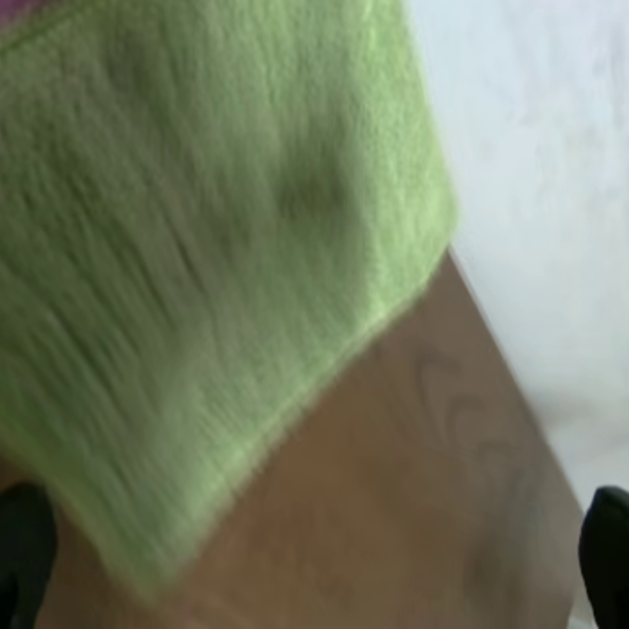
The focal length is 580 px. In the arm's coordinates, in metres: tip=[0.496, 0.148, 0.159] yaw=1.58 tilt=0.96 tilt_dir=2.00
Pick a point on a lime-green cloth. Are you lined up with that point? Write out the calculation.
Lime-green cloth: pixel (137, 227)
Where the gripper would land, going straight down: (97, 437)
Gap right in the picture: about 0.006 m
Gap up in the picture: about 0.048 m
Picture right, in the arm's axes = (cos(yaw), sin(yaw)) = (cos(1.58), sin(1.58)) = (-0.009, 1.000)
Picture up, in the arm's axes = (-sin(yaw), cos(yaw)) = (-1.000, -0.009)
Move = gap right * picture right + gap up * picture up = 0.006 * (-0.009, 1.000) + 0.048 * (-1.000, -0.009) = (-0.048, 0.006) m
Goal = tip + move = (0.496, 0.148) + (-0.048, 0.006) = (0.448, 0.154) m
Distance to move = sqrt((-0.048)^2 + 0.006^2) = 0.048 m
Lined up (within 0.02 m)? 0.048 >= 0.02, so no
